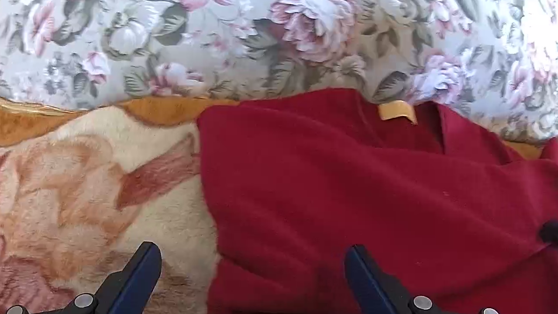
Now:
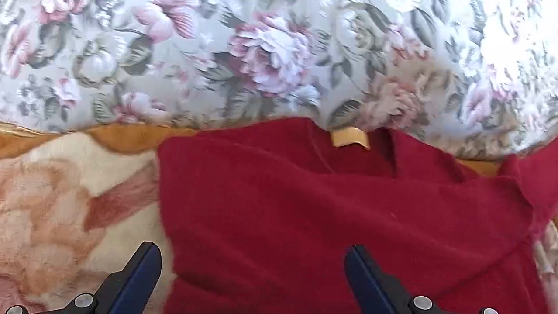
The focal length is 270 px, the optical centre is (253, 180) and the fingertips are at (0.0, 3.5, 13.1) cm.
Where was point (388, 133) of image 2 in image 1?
[435, 108]
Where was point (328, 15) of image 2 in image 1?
out of view
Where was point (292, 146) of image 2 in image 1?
[338, 119]
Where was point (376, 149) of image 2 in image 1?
[423, 123]
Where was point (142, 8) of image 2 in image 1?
out of view
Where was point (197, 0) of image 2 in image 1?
out of view
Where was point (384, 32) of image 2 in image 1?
[428, 2]
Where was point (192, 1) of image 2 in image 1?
out of view
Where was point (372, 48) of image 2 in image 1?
[417, 18]
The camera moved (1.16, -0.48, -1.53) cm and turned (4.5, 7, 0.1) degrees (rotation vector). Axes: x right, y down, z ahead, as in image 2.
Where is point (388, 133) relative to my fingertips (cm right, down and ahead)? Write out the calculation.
In image 1: (435, 108)
Lens distortion: too large to triangulate
Depth ~ 28.7 cm
Right of the camera ~ 16.0 cm
Down from the camera ~ -5.6 cm
From the fingertips = (right, down, depth) - fingertips = (16.0, -5.6, 28.7) - (0.0, 3.5, 13.1) = (16.0, -9.1, 15.6) cm
Would closing now pinch that exact spot? no
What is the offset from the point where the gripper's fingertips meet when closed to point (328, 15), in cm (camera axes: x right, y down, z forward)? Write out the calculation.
In image 1: out of view, so can't triangulate
Depth ~ 22.9 cm
Right of the camera ~ 7.7 cm
Down from the camera ~ -16.7 cm
From the fingertips = (right, down, depth) - fingertips = (7.7, -16.7, 22.9) - (0.0, 3.5, 13.1) = (7.7, -20.2, 9.8) cm
Would closing now pinch that exact spot? no
